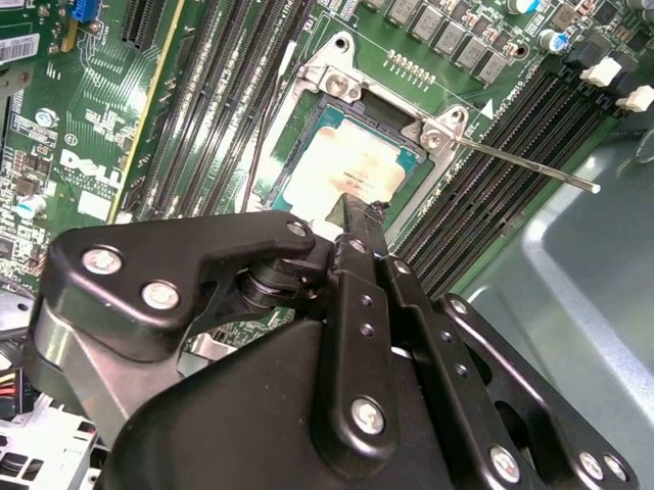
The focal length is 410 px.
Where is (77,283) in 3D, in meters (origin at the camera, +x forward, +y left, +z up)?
(0.062, 0.039, -0.006)

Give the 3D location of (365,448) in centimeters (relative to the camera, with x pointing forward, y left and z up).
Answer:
(5.7, -0.6, -2.9)

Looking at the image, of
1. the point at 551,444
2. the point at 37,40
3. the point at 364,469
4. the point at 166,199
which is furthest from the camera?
the point at 166,199

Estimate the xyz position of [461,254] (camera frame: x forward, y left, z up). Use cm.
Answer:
(20.4, -6.9, -0.6)

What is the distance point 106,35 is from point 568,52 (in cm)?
17.2

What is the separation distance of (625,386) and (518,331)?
0.05 m

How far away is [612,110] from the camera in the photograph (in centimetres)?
15.5

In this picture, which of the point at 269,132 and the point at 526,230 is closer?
the point at 269,132

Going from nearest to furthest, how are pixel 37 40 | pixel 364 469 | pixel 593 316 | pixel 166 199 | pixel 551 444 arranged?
pixel 364 469
pixel 551 444
pixel 37 40
pixel 593 316
pixel 166 199

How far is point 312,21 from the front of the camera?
5.84 inches

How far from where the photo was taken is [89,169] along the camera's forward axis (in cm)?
17.8

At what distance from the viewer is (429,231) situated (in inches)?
7.76

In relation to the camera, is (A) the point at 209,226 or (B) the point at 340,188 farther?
(B) the point at 340,188

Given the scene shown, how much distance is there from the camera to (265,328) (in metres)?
0.23

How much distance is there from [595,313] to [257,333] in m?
0.17

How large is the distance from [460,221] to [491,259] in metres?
0.03

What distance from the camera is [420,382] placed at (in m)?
0.09

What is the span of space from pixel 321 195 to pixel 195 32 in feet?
0.26

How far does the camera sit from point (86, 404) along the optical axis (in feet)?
0.21

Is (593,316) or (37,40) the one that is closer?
(37,40)

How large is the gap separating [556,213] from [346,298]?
0.480 ft

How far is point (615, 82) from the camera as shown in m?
0.14

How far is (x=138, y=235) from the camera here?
78 mm
